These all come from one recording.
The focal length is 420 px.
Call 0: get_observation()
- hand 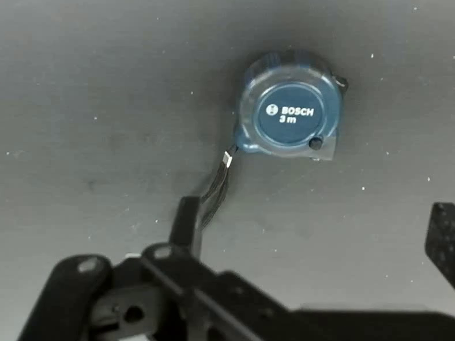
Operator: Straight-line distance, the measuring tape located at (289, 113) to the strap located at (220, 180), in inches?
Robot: Around 3.3 inches, point to point.
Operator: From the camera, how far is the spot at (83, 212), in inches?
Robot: It's 12.5 inches away.
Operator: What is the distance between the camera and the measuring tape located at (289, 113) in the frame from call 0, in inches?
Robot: 9.4 inches or so.
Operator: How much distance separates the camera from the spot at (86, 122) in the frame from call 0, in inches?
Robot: It's roughly 11.0 inches from the lens.
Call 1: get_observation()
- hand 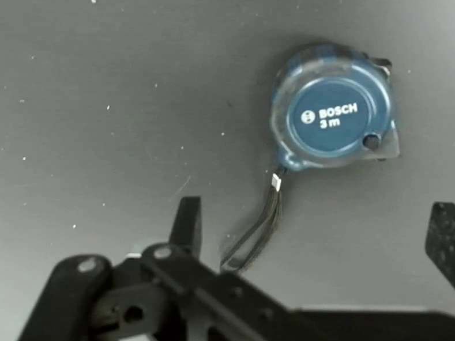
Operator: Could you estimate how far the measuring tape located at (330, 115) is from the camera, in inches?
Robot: That's 8.0 inches.
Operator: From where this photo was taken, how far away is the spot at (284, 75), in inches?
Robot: I'd estimate 8.5 inches.
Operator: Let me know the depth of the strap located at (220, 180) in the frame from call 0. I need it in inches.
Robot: About 11.7 inches.
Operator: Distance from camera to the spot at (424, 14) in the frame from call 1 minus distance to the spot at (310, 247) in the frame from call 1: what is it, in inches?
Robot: That's about -2.8 inches.
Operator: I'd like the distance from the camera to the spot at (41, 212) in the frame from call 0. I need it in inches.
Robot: Its depth is about 12.5 inches.
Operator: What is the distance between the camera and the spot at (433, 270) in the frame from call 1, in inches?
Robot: It's about 10.8 inches away.
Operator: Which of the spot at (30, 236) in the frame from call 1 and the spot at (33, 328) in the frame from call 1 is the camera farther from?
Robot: The spot at (30, 236) in the frame from call 1 is farther.
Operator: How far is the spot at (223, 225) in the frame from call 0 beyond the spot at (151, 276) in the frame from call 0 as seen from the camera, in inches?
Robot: The spot at (223, 225) in the frame from call 0 sits 8.4 inches further back.
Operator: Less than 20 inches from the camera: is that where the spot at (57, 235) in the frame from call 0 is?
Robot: yes
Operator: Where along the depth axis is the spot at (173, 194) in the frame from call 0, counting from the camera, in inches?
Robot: Close to 12.1 inches.
